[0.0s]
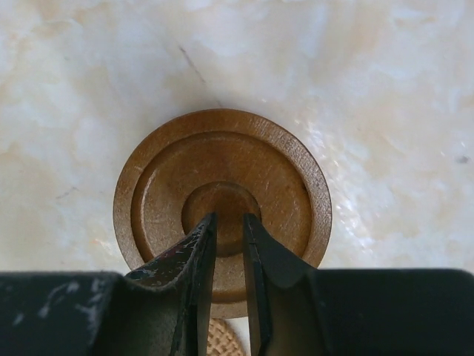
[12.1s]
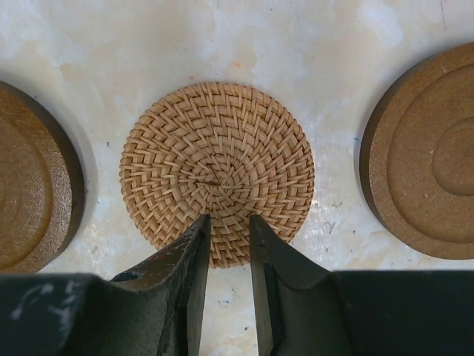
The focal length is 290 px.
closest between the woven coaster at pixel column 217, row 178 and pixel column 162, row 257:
pixel column 162, row 257
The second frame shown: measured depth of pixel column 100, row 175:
151 mm
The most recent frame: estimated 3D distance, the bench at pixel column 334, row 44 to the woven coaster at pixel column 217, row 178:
86 mm
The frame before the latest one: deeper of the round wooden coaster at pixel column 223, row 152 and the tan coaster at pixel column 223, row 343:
the tan coaster
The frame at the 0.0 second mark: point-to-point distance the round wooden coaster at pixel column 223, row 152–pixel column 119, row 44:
72 mm
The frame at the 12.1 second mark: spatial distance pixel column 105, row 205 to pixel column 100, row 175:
17 mm
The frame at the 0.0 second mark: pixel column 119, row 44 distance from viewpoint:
139 mm
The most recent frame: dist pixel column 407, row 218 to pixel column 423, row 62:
77 mm
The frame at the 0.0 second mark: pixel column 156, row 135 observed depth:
141 mm
